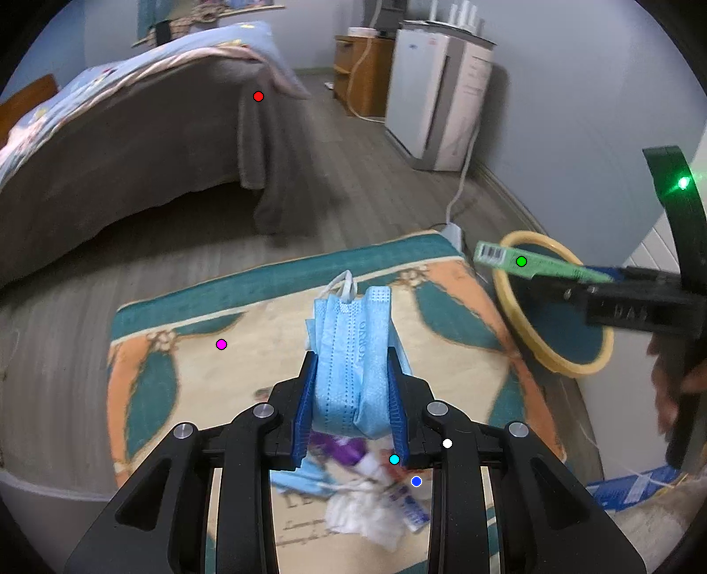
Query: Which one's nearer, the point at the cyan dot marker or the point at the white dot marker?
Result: the point at the white dot marker
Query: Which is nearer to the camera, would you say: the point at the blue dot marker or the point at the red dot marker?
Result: the point at the blue dot marker
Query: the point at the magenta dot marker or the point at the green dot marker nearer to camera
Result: the point at the green dot marker
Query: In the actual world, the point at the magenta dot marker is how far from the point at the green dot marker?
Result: 31.1 centimetres
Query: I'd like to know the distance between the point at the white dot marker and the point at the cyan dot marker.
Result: 18.8 centimetres
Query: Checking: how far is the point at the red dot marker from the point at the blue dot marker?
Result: 69.9 centimetres
